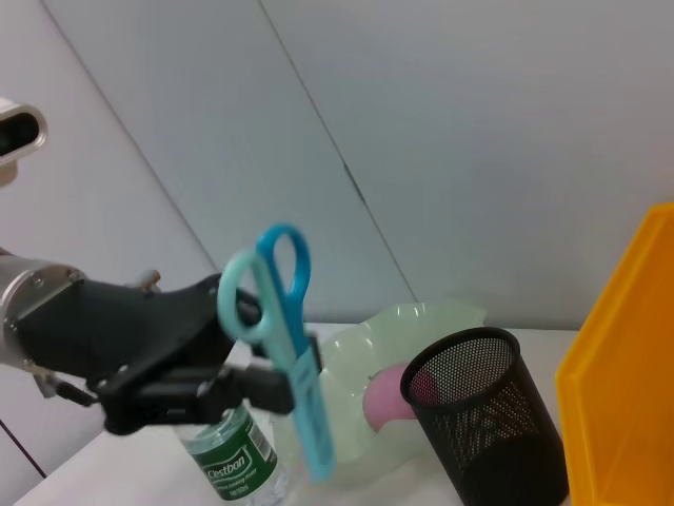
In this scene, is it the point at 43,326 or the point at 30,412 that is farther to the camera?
the point at 30,412

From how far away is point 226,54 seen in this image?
71.0cm

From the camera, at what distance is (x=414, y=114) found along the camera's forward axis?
57.7 centimetres

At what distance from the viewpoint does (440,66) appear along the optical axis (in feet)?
1.739

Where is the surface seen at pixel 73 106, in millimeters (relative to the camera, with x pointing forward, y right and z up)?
(921, -387, 211)

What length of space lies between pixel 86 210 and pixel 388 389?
59.7 centimetres

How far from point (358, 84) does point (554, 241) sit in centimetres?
23.0

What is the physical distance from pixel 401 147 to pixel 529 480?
1.070 ft

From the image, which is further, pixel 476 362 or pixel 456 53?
pixel 456 53

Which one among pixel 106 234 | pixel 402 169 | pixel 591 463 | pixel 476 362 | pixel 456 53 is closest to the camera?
pixel 591 463

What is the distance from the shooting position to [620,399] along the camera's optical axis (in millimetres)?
364

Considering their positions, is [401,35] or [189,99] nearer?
[401,35]

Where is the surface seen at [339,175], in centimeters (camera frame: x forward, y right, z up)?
(69.6, -0.5, 8.6)

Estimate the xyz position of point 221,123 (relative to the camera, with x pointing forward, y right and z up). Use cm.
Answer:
(79.0, -15.1, 16.1)

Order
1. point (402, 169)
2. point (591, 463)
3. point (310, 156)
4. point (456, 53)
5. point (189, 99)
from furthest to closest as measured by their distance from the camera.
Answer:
point (189, 99), point (310, 156), point (402, 169), point (456, 53), point (591, 463)

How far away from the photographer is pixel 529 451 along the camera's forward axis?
1.301 feet

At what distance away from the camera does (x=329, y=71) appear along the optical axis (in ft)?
2.036

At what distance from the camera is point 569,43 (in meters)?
0.447

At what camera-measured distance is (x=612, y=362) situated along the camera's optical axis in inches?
14.26

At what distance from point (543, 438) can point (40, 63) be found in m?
0.830

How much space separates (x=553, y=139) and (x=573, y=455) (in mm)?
257

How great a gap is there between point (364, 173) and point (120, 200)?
0.459m

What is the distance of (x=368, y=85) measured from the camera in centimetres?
59.7
